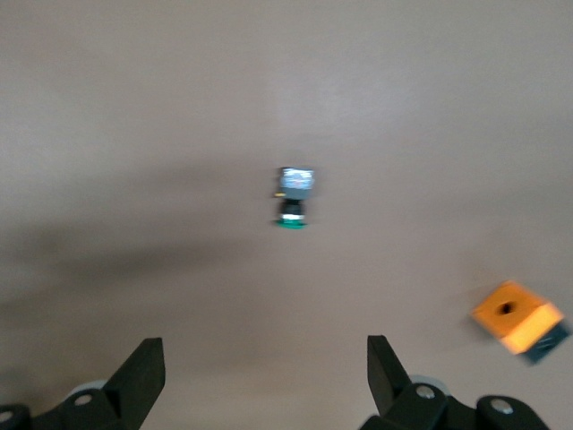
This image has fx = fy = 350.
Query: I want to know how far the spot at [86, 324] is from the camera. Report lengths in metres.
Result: It's roughly 0.491m from the lens.
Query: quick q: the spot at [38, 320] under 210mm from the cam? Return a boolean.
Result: False
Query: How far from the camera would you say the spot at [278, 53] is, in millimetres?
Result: Somewhere near 426mm.
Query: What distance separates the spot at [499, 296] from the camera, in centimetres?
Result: I'd estimate 50.3cm.
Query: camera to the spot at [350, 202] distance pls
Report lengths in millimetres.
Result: Roughly 474mm.
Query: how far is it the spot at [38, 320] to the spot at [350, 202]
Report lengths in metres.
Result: 0.469m
